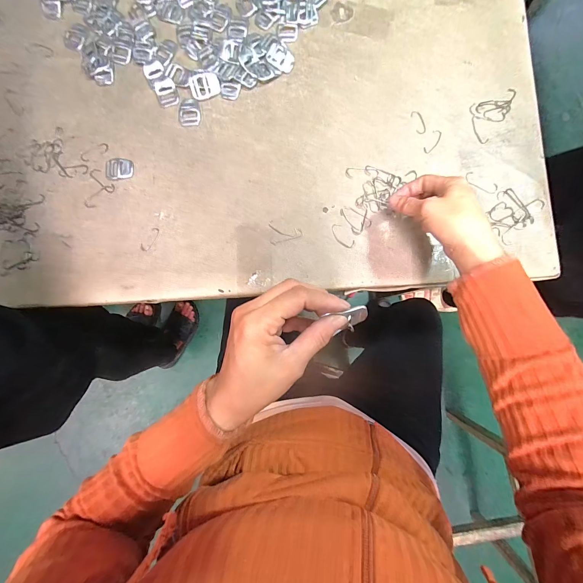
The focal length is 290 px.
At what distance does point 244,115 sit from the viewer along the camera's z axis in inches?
15.91

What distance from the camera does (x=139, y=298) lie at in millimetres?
380

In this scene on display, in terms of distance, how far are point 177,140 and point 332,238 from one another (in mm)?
258

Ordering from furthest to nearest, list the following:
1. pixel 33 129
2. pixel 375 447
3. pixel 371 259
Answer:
pixel 33 129 → pixel 371 259 → pixel 375 447

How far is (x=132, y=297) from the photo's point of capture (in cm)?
38.0

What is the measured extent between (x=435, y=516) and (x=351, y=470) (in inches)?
4.05

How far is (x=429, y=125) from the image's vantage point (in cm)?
39.4

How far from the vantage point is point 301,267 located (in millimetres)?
378

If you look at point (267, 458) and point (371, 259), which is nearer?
point (267, 458)

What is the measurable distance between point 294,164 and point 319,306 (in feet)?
0.856

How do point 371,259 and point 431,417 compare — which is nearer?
point 371,259

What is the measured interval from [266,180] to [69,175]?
11.01 inches

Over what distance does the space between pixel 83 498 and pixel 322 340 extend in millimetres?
247

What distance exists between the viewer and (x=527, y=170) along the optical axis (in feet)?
1.248

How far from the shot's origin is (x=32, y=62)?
0.434 meters

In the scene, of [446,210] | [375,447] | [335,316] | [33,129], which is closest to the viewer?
[335,316]

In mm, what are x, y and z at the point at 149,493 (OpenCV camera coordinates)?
(-116, 165, 236)

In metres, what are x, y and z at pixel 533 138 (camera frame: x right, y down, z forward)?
(0.323, -0.204, 0.386)

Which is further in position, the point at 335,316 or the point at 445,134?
the point at 445,134

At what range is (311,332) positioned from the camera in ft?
0.720

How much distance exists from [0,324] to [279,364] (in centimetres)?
36.5

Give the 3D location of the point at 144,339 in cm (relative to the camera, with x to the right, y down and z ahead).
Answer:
(-39.7, 13.0, 78.2)

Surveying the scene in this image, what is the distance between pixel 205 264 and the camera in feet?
1.256
